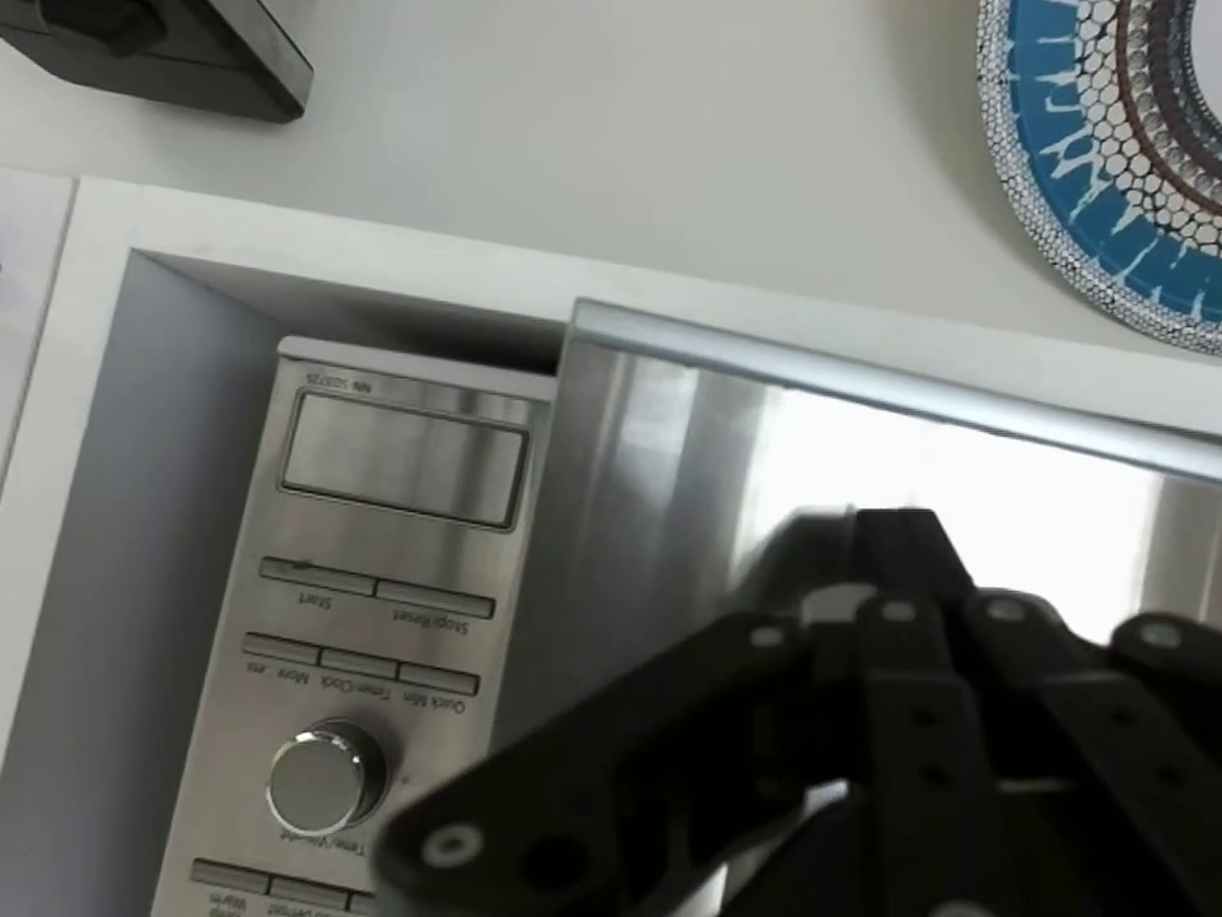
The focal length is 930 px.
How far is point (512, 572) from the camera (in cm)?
26.8
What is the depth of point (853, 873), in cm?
8.3
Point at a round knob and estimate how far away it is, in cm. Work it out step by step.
Position in the image: (326, 781)
Edge pixels: (302, 731), (349, 826)
Size in pixels = sqrt((349 - 302)^2 + (826 - 731)^2) = 106 px
Real size: about 2.8 cm
Depth = focal length * real size / size in pixels = 930 * 2.8 / 106 = 24.6 cm
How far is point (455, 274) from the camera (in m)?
0.264
